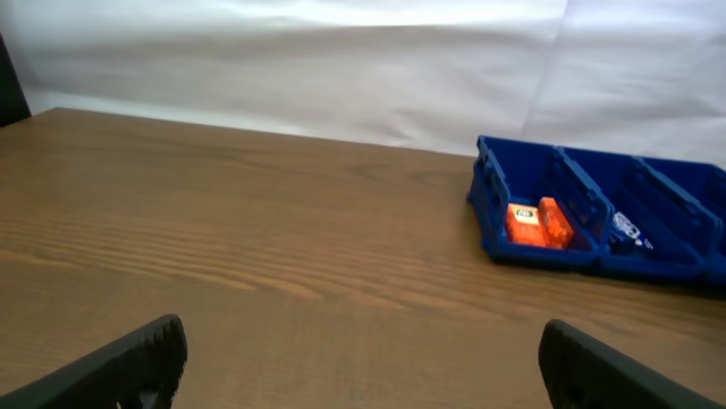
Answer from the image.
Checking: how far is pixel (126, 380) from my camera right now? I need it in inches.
3 in
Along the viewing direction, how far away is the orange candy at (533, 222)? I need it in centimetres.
40 cm
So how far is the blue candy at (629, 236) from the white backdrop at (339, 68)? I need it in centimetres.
42 cm
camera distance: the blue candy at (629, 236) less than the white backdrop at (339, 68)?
yes
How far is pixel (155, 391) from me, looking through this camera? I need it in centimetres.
9 cm
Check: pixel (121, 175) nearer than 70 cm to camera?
yes
